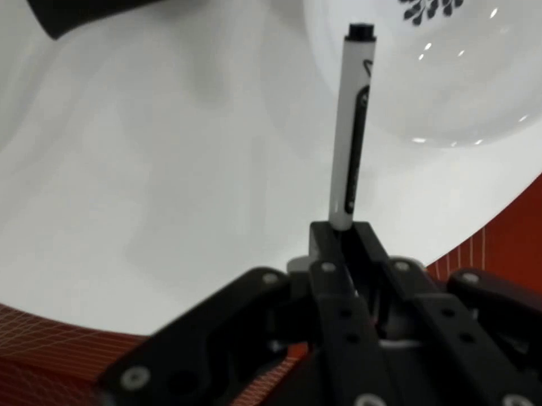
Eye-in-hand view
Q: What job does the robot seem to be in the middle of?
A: Moving a marker
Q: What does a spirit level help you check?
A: Whether a surface is level
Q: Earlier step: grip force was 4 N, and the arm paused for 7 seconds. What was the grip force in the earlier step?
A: The grip force was 4 N.
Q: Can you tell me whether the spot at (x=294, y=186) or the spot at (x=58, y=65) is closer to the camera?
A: The spot at (x=58, y=65), it seems.
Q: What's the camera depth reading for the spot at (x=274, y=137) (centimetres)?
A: Looks like 27.5 cm.
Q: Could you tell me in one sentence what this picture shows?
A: A black gripper holds a slim white and black marker above a white surface, with a white dish with a dark leaf-like pattern and part of a black object nearby.
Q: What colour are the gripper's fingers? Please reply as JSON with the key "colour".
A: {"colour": "black"}
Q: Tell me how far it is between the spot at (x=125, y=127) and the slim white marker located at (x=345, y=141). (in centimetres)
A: approx 17.5 cm
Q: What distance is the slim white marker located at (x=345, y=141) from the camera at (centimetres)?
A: Close to 14.4 cm.
